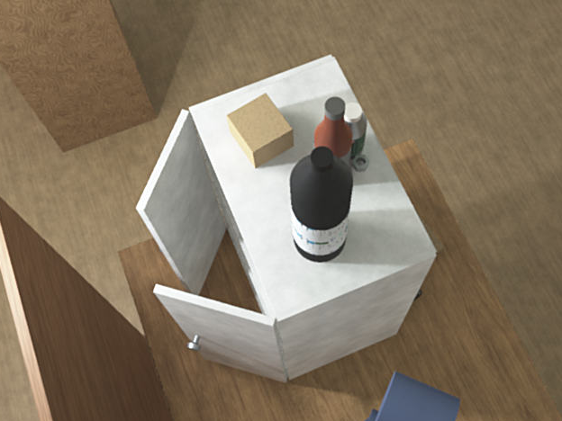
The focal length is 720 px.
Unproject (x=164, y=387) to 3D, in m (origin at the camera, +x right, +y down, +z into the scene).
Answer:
(-0.280, 0.424, 1.747)

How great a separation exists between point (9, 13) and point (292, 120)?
4.236 feet

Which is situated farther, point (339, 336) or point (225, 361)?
point (225, 361)

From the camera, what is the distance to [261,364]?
158.1 cm

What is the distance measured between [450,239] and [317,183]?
0.988 metres

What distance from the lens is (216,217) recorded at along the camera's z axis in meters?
1.750

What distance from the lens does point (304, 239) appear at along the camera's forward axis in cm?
111.5

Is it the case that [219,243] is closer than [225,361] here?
No

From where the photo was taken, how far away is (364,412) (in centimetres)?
170.8

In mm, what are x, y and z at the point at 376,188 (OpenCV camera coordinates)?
(165, -38, 1244)

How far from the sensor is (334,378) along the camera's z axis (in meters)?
1.739

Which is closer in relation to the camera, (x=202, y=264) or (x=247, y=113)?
(x=247, y=113)

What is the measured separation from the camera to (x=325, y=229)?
105.3 cm

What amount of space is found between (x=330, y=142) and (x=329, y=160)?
0.607 feet

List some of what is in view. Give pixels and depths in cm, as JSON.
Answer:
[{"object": "box", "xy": [260, 129], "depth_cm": 122.2}, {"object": "bottle", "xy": [321, 204], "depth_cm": 97.5}, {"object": "nut", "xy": [357, 165], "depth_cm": 124.6}]

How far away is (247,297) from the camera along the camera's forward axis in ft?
5.974

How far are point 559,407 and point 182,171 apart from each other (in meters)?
1.793

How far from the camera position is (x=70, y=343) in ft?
5.119
